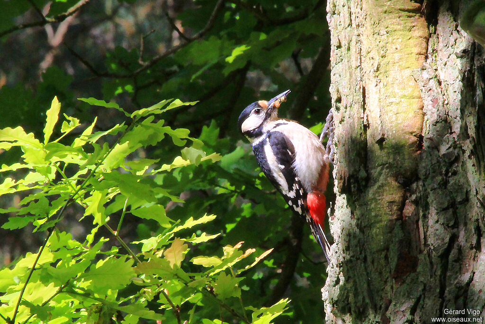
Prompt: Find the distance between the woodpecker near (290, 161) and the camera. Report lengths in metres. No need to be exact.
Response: 0.82 metres.

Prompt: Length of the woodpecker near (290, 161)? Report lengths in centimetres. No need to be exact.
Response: 21 centimetres.

